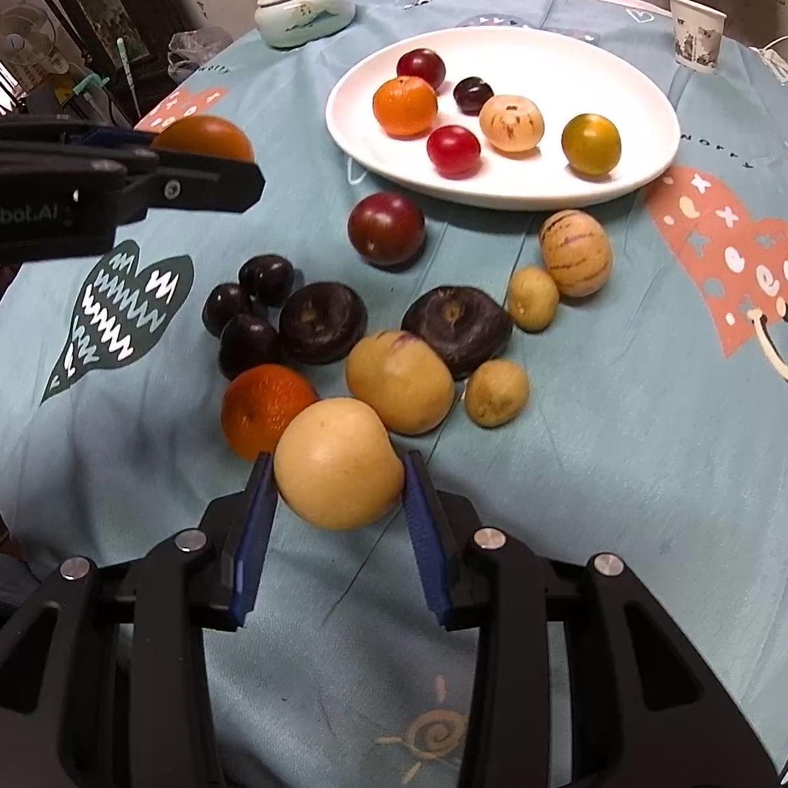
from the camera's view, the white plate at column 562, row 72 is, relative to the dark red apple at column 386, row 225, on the right.
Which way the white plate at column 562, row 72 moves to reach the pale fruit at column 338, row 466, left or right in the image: left.
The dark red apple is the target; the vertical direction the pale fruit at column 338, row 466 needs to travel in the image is up.
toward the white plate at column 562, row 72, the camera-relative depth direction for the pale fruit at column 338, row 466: farther
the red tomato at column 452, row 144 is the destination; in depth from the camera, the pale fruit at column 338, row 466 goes farther
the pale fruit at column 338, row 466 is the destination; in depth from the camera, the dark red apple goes closer
